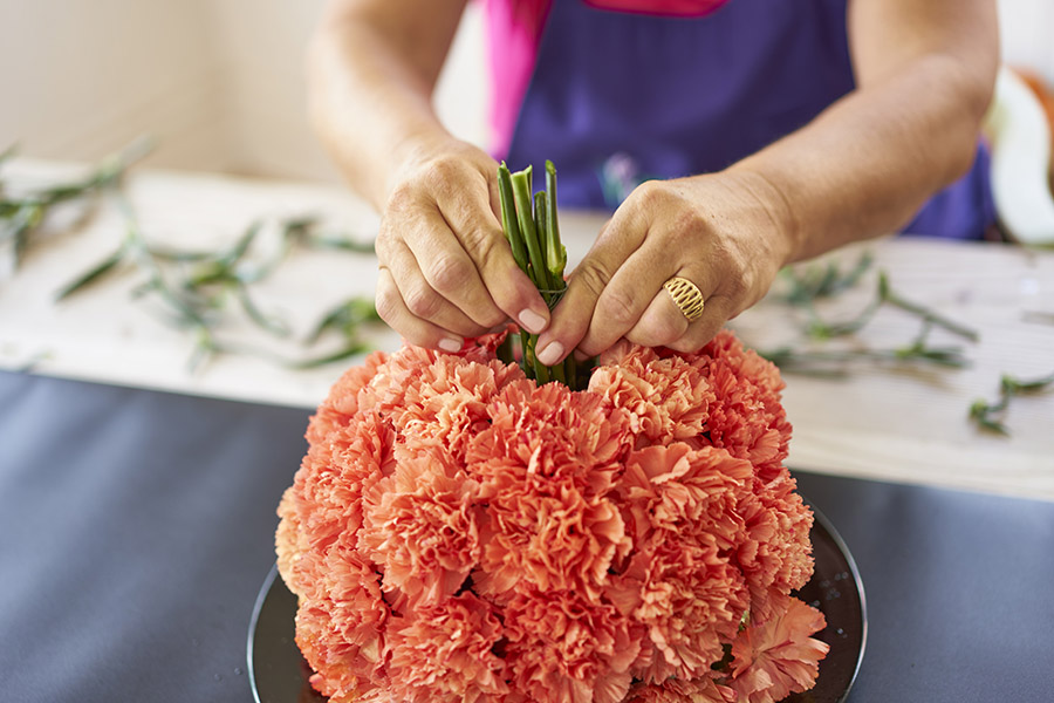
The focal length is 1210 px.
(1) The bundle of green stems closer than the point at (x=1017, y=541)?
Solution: yep
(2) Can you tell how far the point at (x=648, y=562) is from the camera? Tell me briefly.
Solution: Approximately 55.6 cm.
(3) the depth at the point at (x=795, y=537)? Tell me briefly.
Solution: 60.0 cm.
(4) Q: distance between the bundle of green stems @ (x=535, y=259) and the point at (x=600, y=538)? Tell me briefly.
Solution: Straight line: 15.5 cm.
